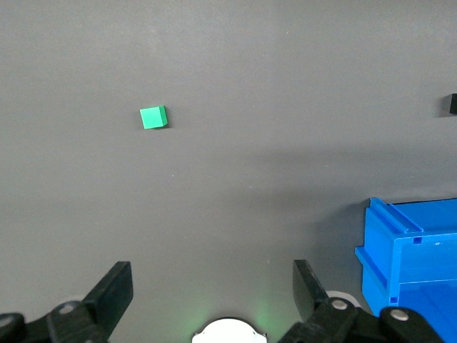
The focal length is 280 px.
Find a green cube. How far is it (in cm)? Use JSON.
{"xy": [154, 116], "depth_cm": 49.3}
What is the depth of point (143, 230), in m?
0.61
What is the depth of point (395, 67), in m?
0.49
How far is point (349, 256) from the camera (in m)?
0.61
